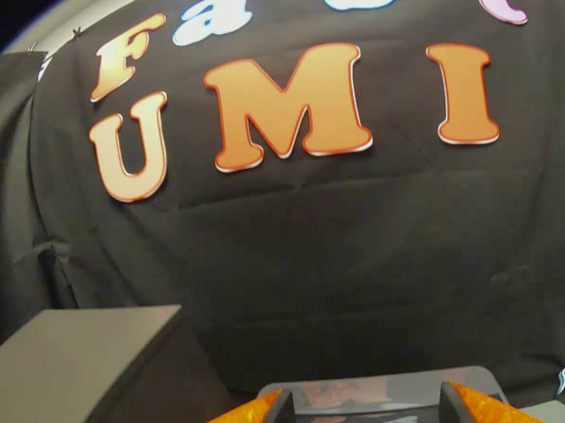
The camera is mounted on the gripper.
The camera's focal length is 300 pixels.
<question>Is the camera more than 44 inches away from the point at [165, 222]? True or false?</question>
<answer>false</answer>
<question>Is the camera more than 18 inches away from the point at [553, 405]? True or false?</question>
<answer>true</answer>
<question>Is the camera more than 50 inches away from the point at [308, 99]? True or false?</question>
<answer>false</answer>
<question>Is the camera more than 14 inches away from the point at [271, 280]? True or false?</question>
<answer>true</answer>
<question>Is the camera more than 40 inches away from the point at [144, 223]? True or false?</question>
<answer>false</answer>
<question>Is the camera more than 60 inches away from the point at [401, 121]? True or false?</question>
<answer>false</answer>
